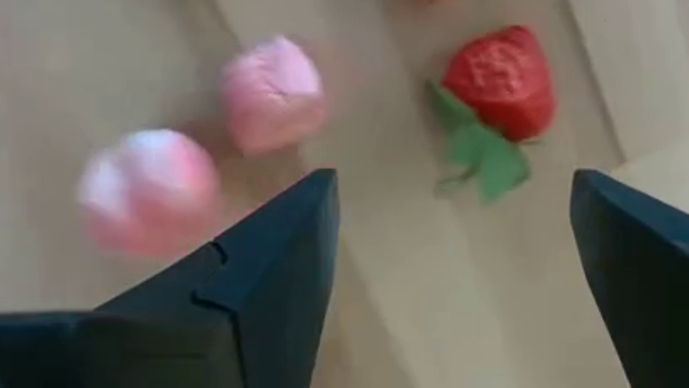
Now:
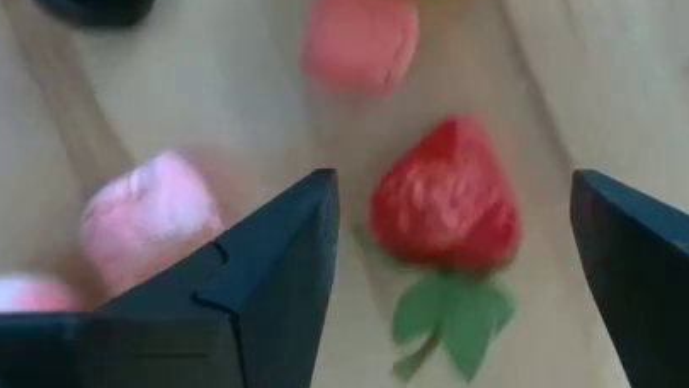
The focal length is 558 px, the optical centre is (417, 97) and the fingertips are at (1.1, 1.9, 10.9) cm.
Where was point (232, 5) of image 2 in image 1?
out of view
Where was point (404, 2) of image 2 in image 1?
out of view
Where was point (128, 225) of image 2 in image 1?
[265, 84]
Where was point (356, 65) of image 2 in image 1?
out of view
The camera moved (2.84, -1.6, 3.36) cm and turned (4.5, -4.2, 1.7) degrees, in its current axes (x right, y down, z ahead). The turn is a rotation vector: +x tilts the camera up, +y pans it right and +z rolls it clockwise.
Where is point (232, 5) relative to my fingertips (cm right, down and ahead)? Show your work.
In image 1: out of view, so can't triangulate
Estimated depth ≈ 13.2 cm
Right of the camera = (x − centre x) × depth ÷ focal length = (232 − 417) × 13.2 ÷ 558 = -4.4 cm
Down from the camera = (y − centre y) × depth ÷ focal length = (5 − 97) × 13.2 ÷ 558 = -2.2 cm
Offset = (right, down, depth) − fingertips = (-4.4, -2.2, 13.2) − (1.1, 1.9, 10.9) = (-5.5, -4.1, 2.3) cm
Between the fingers? no
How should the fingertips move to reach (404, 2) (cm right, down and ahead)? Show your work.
In image 1: out of view, so can't triangulate
Estimated depth ≈ 11.8 cm
Right of the camera = (x − centre x) × depth ÷ focal length = (404 − 417) × 11.8 ÷ 558 = -0.3 cm
Down from the camera = (y − centre y) × depth ÷ focal length = (2 − 97) × 11.8 ÷ 558 = -2.0 cm
Offset = (right, down, depth) − fingertips = (-0.3, -2.0, 11.8) − (1.1, 1.9, 10.9) = (-1.4, -3.9, 0.9) cm
Between the fingers? no
